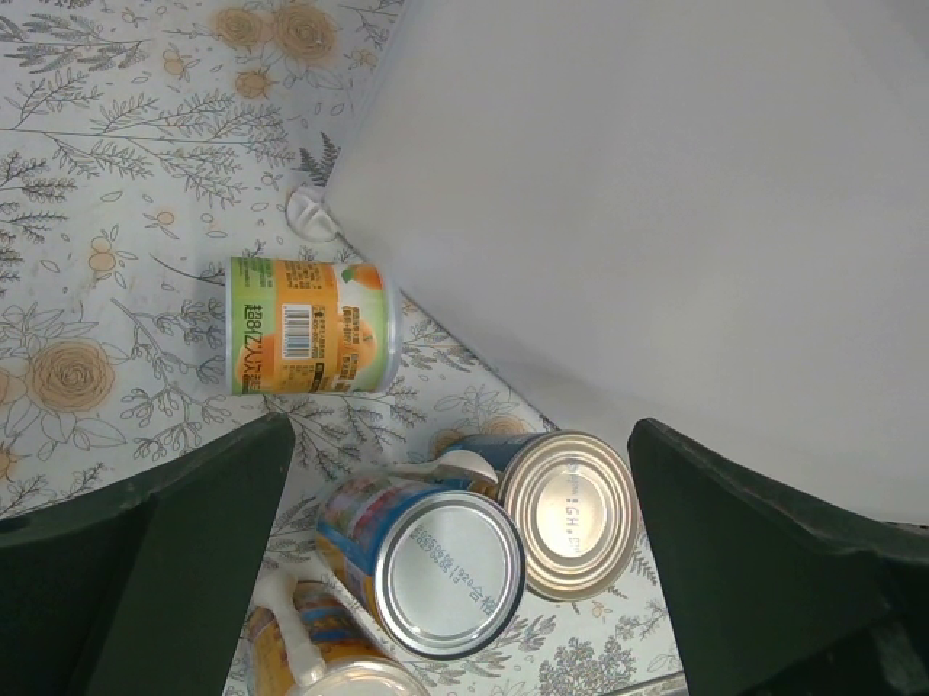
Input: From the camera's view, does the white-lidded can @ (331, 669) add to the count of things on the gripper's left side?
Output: yes
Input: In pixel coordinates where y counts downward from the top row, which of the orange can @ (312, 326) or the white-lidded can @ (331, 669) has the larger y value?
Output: the white-lidded can
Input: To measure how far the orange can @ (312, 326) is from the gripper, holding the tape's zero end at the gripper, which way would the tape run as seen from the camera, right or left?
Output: left
